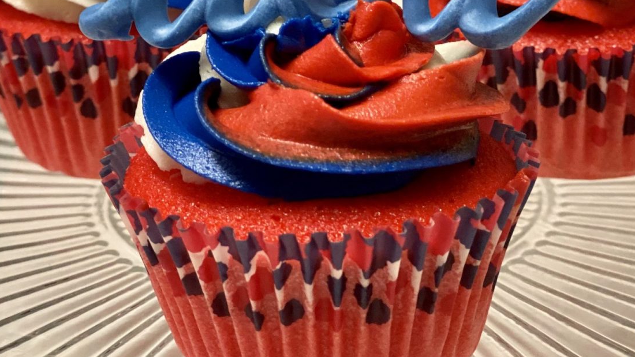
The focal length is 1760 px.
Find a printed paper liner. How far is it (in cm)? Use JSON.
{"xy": [328, 292], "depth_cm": 27.9}
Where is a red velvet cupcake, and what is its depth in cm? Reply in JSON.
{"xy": [329, 142], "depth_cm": 28.0}
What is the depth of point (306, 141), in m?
0.28
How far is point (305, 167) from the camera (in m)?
0.28
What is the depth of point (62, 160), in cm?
37.8
